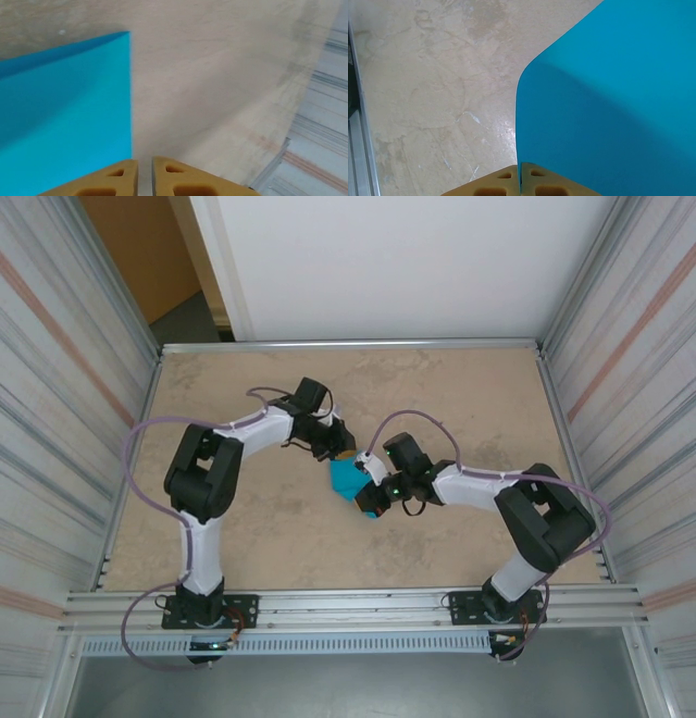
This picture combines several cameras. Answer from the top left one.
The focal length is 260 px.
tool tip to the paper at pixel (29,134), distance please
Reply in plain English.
52 mm away.
